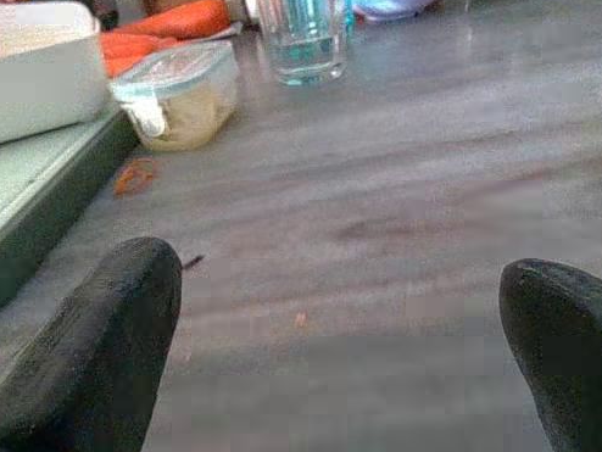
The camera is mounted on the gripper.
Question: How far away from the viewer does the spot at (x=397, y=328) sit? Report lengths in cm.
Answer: 15.5 cm

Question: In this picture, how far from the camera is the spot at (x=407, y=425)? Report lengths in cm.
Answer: 12.6 cm

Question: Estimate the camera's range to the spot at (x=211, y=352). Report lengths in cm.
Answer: 16.1 cm

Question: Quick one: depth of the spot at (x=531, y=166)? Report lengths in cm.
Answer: 21.8 cm

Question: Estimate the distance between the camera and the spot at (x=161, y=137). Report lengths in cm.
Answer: 30.7 cm

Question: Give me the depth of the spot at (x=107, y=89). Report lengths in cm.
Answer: 32.1 cm

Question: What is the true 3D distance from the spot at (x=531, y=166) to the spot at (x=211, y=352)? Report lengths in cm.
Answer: 16.0 cm

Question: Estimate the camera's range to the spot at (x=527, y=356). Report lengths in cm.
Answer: 9.2 cm

